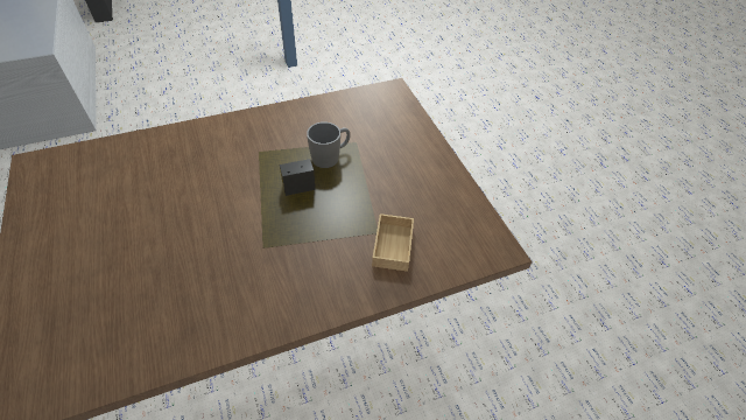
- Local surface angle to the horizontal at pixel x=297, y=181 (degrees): 90°
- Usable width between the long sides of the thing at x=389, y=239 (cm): 6.8 cm
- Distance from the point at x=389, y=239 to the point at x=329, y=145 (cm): 26.6 cm
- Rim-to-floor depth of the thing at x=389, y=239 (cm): 3.0 cm
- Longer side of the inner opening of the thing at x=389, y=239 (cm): 10.9 cm
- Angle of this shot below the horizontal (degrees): 51°
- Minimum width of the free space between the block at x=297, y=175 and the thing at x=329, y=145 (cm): 3.5 cm
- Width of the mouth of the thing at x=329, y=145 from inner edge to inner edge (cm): 7.4 cm
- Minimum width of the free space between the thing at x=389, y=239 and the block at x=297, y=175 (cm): 17.8 cm
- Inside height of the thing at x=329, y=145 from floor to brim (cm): 8.2 cm
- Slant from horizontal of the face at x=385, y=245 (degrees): 0°
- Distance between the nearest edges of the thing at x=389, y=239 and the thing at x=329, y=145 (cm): 20.4 cm
